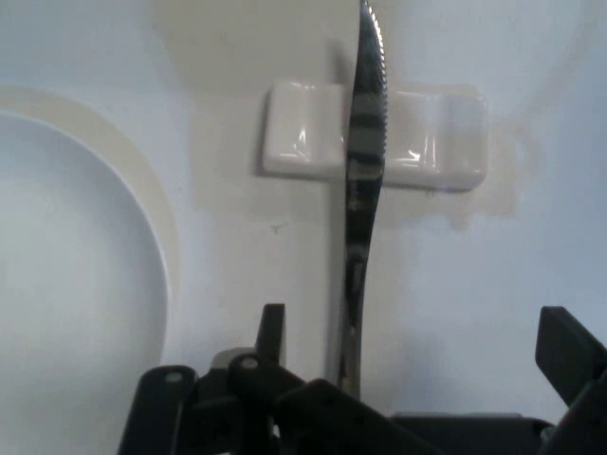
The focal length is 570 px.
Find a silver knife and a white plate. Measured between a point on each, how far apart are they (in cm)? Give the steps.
Silver knife: at (364, 142), depth ≈ 25.9 cm
White plate: at (75, 283), depth ≈ 27.0 cm
Difference across the image ≈ 14.9 cm
Depth difference = 27.0 − 25.9 = 1.1 cm
Total distance = √(difference across the image² + depth difference²) = √(14.9² + 1.1²) = 14.9 cm
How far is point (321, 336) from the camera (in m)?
0.27
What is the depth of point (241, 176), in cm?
28.0
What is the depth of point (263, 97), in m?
0.28
